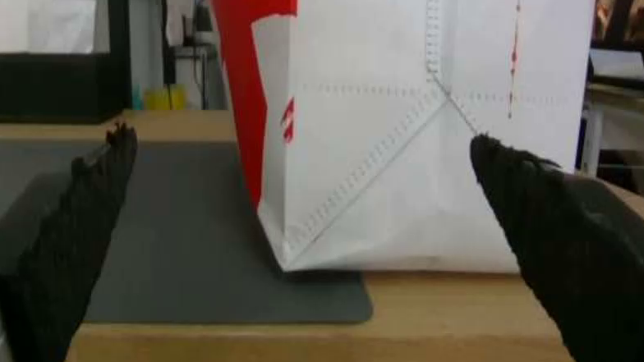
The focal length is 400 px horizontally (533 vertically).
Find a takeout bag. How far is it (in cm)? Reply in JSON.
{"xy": [408, 53], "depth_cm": 25.8}
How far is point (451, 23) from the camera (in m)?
0.257
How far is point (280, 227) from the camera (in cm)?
27.9
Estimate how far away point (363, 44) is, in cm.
25.7
